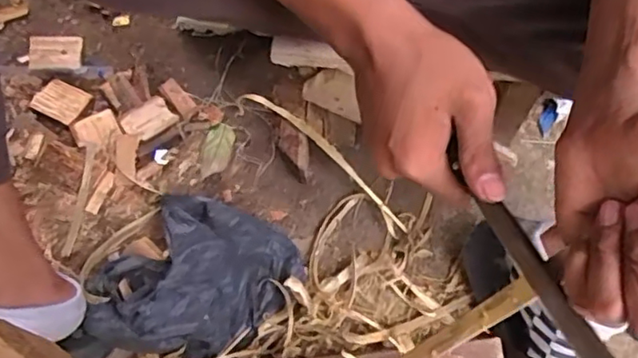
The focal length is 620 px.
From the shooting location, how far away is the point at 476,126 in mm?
351

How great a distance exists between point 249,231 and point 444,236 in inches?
9.34

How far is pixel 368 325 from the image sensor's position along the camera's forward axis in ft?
2.257

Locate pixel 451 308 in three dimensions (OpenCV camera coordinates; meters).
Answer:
(0.151, 0.147, 0.704)

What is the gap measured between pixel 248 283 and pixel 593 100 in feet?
1.509

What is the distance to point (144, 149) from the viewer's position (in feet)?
2.610

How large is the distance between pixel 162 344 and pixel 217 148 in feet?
0.931

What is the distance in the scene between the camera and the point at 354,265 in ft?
2.350

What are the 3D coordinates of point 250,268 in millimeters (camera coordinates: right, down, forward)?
(-76, 99, 682)

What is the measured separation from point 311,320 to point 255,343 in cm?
6.5

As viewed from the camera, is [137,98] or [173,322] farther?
[137,98]

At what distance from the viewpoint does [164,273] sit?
0.680 metres

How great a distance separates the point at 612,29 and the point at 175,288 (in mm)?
479

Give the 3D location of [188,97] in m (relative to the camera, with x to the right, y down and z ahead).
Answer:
(-0.177, -0.110, 0.834)

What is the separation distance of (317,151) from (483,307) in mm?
435

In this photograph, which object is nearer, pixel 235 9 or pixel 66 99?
pixel 235 9

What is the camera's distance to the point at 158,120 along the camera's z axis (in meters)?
0.815

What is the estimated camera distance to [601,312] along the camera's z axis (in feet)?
0.881

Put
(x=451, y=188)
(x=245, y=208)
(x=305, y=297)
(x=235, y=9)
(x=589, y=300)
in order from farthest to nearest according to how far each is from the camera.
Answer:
(x=245, y=208) → (x=305, y=297) → (x=235, y=9) → (x=451, y=188) → (x=589, y=300)

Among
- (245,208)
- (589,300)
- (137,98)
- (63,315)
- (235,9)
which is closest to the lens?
(589,300)

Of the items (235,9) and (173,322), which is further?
(173,322)

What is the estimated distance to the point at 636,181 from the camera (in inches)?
10.48

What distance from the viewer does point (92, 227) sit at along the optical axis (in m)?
0.749
